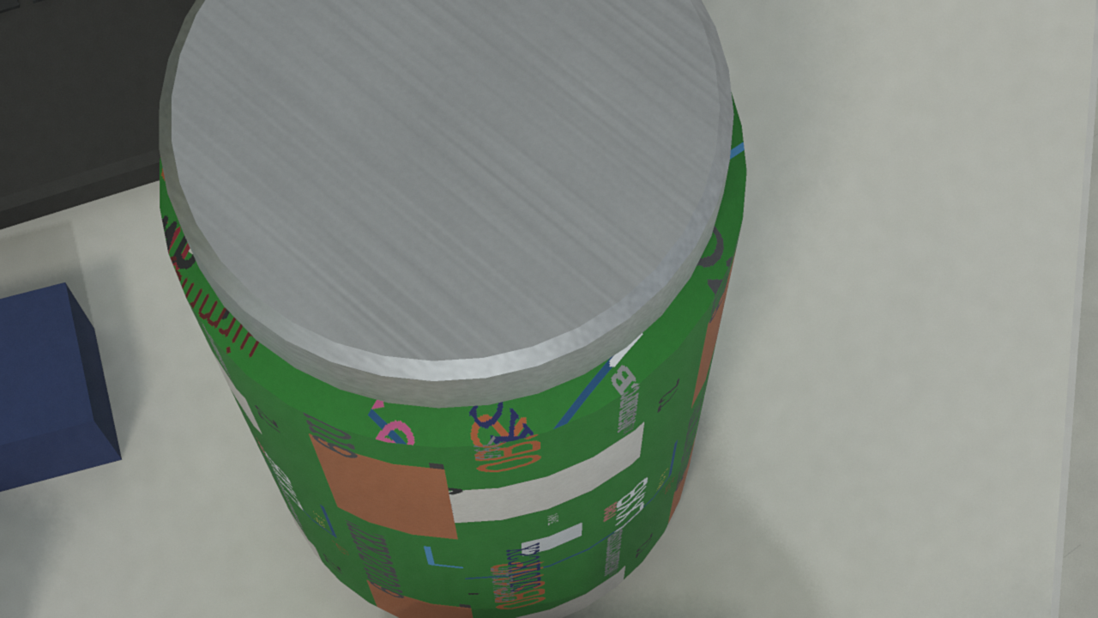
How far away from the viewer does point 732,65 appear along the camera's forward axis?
433 millimetres

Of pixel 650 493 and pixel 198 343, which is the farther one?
pixel 198 343

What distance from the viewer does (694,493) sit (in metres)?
0.398

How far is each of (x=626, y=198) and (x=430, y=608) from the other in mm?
131

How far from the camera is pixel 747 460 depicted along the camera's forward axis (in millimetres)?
401

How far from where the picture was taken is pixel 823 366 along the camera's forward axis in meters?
0.408

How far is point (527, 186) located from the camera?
0.850 ft

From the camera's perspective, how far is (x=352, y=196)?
0.849 ft

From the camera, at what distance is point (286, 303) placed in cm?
25.3

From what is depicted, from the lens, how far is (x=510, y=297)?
0.832ft

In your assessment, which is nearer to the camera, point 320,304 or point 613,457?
point 320,304

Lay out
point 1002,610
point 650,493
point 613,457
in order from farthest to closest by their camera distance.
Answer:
point 1002,610, point 650,493, point 613,457

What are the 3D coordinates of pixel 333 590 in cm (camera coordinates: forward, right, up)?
(39.2, -4.3, -5.6)

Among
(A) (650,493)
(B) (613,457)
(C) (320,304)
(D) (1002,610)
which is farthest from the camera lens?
(D) (1002,610)

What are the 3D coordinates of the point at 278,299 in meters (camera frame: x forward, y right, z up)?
(0.254, -0.035, 0.001)

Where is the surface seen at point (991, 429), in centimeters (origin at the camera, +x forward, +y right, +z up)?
(40.3, 9.0, -2.5)

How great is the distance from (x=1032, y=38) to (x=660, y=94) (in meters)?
0.197

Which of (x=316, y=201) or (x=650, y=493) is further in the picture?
(x=650, y=493)

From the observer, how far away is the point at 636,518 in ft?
1.136

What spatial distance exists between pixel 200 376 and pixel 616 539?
0.349 feet

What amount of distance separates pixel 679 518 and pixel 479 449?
0.134m

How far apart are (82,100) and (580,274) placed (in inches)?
7.72
